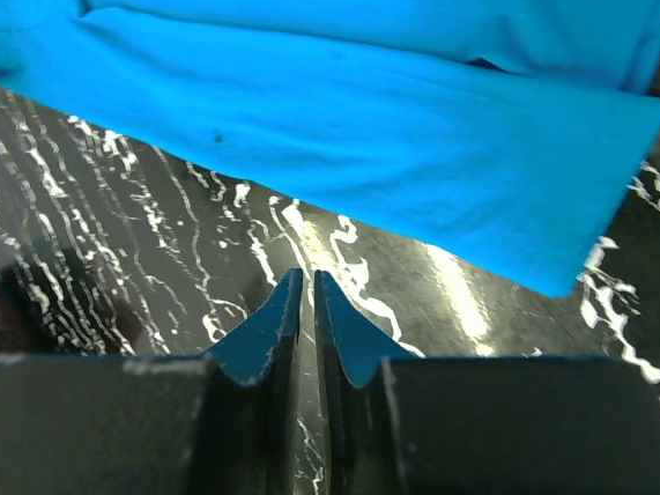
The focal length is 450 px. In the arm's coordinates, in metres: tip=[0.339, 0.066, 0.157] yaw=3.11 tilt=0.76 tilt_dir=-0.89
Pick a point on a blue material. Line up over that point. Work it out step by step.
Blue material: at (303, 67)
Going straight down, the gripper lands at: (437, 190)
Error right in the picture ≈ -0.088 m
Error up in the picture ≈ 0.069 m
Picture right, in the arm's axes = (cos(yaw), sin(yaw)) = (cos(3.11), sin(3.11)) = (-1.000, 0.032)
Picture up, in the arm's axes = (-sin(yaw), cos(yaw)) = (-0.032, -1.000)
Move = error right × picture right + error up × picture up = -0.088 × (-1.000, 0.032) + 0.069 × (-0.032, -1.000) = (0.086, -0.072) m
Goal = tip + move = (0.339, 0.066) + (0.086, -0.072) = (0.425, -0.006) m
Length of the move = √(0.086² + (-0.072)²) = 0.112 m
Lined up to begin with (within 0.02 m)? 0.112 ≥ 0.02, so no
